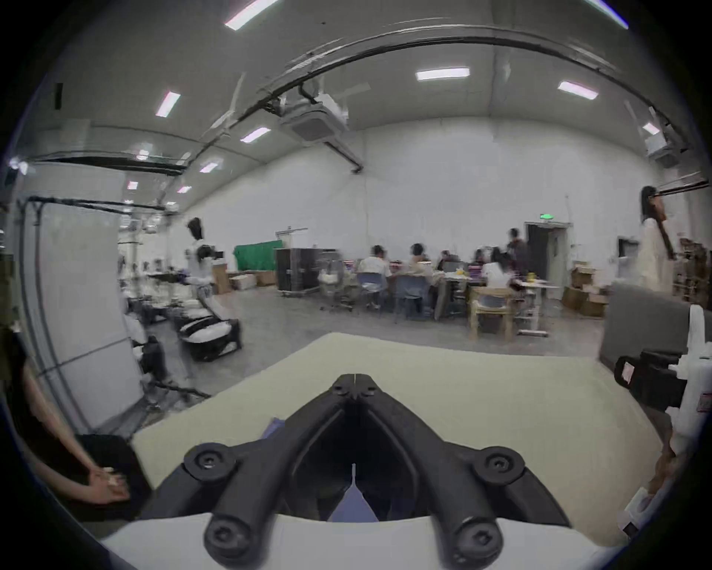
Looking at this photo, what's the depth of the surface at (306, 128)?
284.1 centimetres
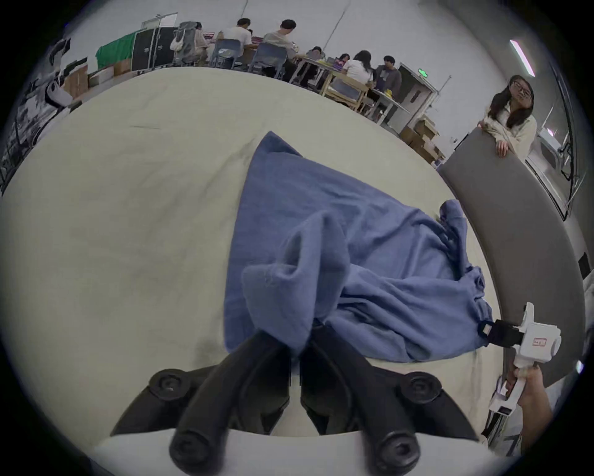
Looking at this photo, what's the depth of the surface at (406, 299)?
16.4 centimetres
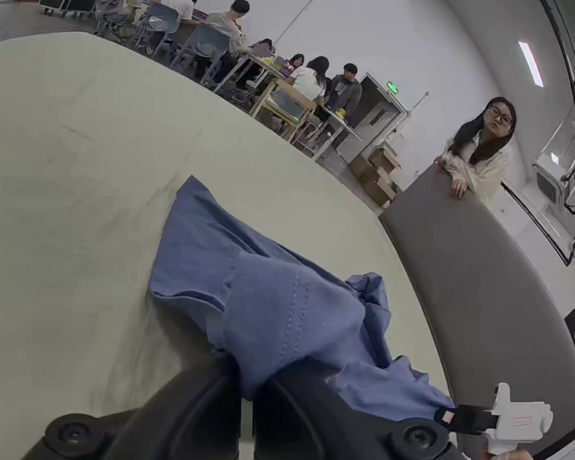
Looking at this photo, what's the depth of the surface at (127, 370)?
17.5 centimetres
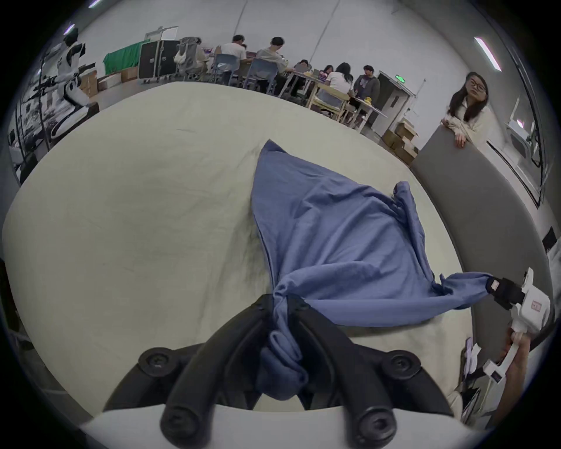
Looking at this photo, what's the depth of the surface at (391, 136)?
415.3 centimetres
